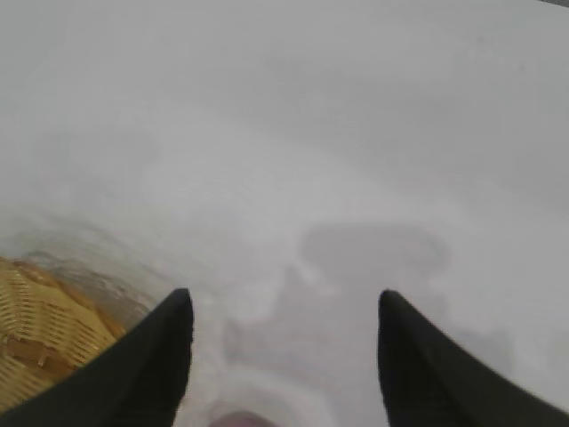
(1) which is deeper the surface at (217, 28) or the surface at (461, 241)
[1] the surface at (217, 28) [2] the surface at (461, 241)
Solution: 1
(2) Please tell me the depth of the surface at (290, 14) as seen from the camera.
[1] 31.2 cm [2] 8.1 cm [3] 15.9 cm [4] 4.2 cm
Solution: 1
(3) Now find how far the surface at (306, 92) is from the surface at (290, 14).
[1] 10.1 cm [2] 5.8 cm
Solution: 2
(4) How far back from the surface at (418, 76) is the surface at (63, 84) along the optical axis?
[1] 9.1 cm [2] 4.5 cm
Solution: 2
